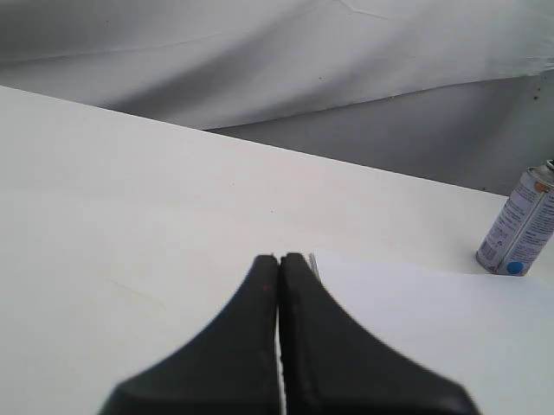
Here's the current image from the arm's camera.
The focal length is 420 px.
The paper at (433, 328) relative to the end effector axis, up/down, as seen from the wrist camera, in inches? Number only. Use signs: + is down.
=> +8.0
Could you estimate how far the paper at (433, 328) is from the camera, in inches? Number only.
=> 16.4
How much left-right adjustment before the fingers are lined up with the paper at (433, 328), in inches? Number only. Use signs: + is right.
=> +6.0
